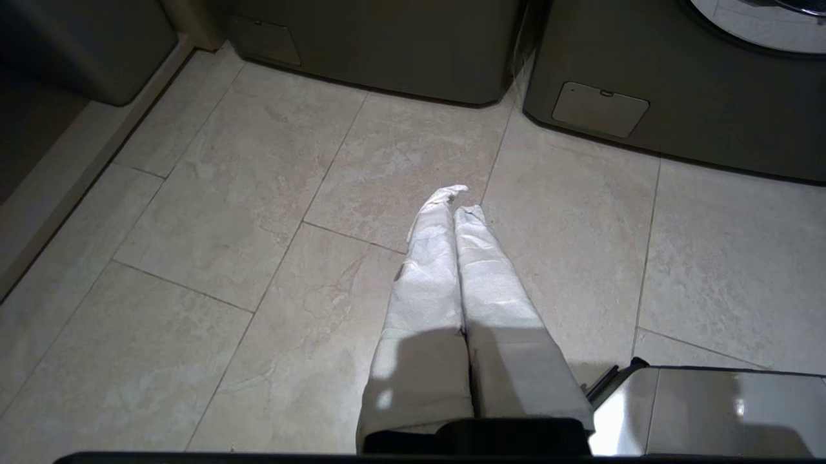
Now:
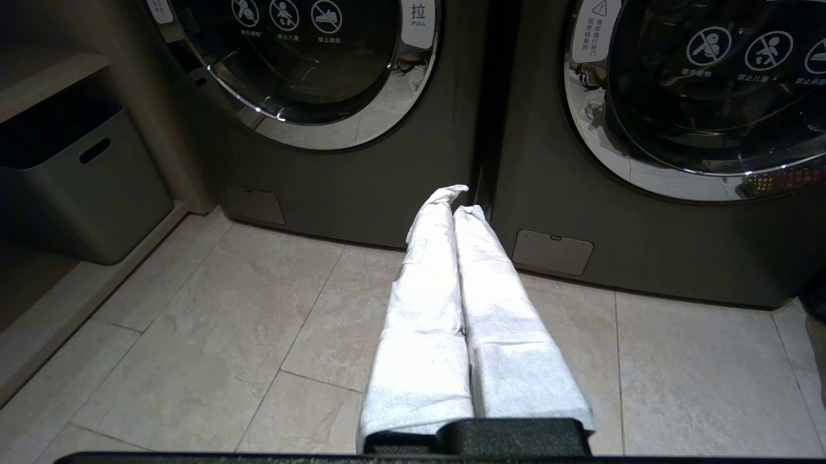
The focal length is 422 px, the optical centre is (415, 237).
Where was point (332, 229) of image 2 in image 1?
[354, 72]
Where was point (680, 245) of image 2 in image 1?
[754, 108]
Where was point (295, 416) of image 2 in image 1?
[320, 266]
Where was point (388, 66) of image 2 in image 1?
out of view
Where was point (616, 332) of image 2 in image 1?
[653, 201]
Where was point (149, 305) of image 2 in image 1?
[168, 150]
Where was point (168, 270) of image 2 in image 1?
[182, 114]
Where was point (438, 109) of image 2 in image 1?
out of view
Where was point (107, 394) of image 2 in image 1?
[141, 236]
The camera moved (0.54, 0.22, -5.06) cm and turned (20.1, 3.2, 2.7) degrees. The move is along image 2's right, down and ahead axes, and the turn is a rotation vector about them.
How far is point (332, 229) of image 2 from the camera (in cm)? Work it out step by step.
In image 1: (354, 72)
Lens distortion: small
Without the rotation = (354, 72) rotated by (-20.1, -3.2, -2.7) degrees = (331, 230)
Shift in x = 331 - 332 = -1 px, too small to triangulate
Depth ≈ 104.8 cm
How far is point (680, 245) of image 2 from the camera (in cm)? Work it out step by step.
In image 1: (754, 108)
Lens distortion: small
Without the rotation = (754, 108) rotated by (-20.1, -3.2, -2.7) degrees = (700, 248)
Shift in x = 700 - 680 = 20 px
Pixels from centre = 700 - 415 = 285 px
Depth = (focal length × move right - pixels from centre × move ahead) / shift = (422 × 0.54 - 285 × (-5.06)) / 20 = (227.88 - (-1442.1)) / 20 = 1669.98 / 20 = 83.5 cm
